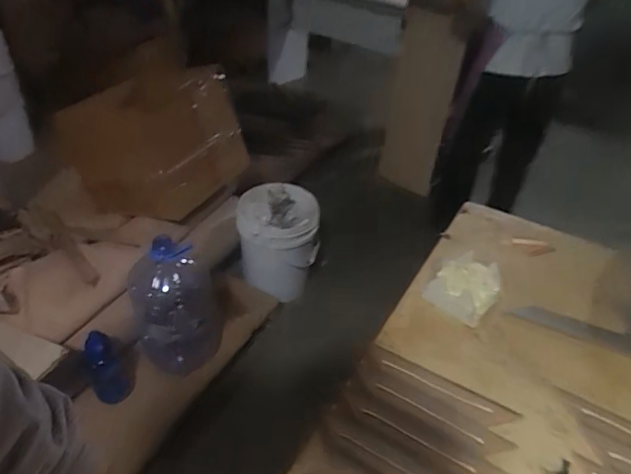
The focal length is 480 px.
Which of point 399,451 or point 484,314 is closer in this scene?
point 399,451

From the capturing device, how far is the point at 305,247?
1.762 meters

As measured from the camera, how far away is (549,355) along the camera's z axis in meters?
0.760

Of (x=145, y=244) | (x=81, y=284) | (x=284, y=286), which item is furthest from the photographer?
(x=284, y=286)

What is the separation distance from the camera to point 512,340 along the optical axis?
783 mm

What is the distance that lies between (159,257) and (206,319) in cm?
28.4

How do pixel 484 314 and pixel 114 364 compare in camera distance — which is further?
pixel 114 364

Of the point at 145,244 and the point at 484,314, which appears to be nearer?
the point at 484,314

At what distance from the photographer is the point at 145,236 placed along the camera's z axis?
1.592m

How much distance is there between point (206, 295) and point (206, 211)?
1.745ft

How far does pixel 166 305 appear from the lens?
132.8 cm

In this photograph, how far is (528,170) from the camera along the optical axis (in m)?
2.604

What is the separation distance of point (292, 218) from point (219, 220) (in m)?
0.331

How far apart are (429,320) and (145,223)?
1.175m

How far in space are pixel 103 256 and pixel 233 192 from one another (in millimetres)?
575

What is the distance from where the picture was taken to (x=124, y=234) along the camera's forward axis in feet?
4.937

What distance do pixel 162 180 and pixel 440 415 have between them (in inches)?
44.88

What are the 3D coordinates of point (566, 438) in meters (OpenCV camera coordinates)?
(0.326, 0.263, 0.651)

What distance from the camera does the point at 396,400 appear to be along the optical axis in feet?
2.201

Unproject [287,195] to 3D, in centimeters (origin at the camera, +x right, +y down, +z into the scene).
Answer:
(-10.9, -15.6, 181.0)

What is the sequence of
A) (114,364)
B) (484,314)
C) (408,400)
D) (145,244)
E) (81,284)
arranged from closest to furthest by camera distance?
(408,400), (484,314), (114,364), (81,284), (145,244)

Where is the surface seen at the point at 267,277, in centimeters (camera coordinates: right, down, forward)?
(-19.3, 15.9, 187.1)

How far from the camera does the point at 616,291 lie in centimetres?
87.2
